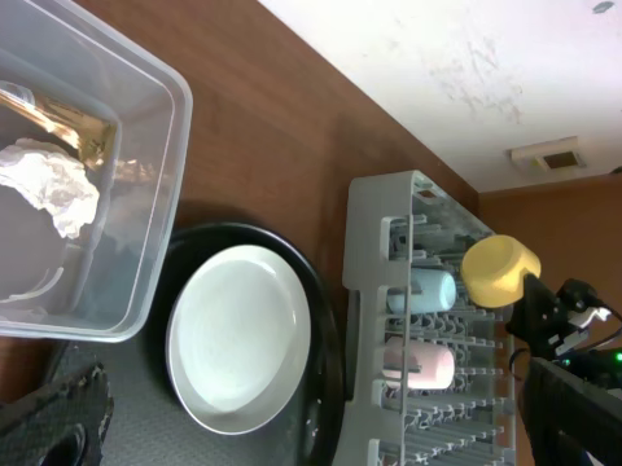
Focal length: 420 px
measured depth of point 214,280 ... 426 mm
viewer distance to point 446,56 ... 598 mm
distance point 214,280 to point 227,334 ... 59 mm
